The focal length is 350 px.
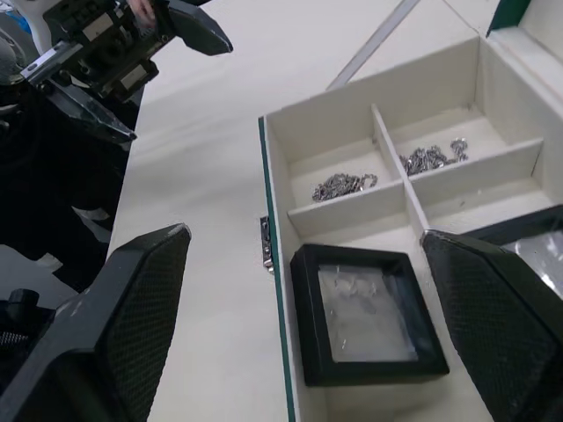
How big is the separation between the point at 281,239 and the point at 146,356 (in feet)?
0.410

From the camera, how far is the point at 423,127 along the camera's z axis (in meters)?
0.269

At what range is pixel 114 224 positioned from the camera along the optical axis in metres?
0.346

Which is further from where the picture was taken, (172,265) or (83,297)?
(172,265)

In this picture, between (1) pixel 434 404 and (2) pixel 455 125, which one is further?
(2) pixel 455 125

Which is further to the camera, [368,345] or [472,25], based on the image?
[472,25]

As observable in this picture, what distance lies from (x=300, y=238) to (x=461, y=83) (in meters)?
0.165

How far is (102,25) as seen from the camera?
8.38 inches

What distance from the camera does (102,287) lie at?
0.212 ft

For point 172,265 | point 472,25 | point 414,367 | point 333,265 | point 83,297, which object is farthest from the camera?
point 472,25

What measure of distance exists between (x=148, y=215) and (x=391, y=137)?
0.234 metres

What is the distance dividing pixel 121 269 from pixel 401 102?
0.810 feet

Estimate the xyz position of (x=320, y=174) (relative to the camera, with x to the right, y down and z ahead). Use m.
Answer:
(0.032, -0.029, 0.284)

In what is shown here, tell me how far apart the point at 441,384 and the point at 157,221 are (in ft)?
0.856

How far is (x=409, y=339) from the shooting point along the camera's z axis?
7.01 inches

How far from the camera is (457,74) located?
24.7 centimetres

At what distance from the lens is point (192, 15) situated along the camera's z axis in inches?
7.80

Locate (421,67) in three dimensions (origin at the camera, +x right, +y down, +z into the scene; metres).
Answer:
(0.100, -0.102, 0.243)

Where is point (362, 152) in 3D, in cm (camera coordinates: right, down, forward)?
(6.6, -4.6, 27.9)

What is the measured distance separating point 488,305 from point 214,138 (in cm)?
33.1

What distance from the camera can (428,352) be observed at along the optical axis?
169 mm

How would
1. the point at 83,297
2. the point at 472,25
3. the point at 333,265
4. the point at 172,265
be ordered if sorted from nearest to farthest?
the point at 83,297 → the point at 172,265 → the point at 333,265 → the point at 472,25

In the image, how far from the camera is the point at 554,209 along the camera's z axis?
7.24 inches
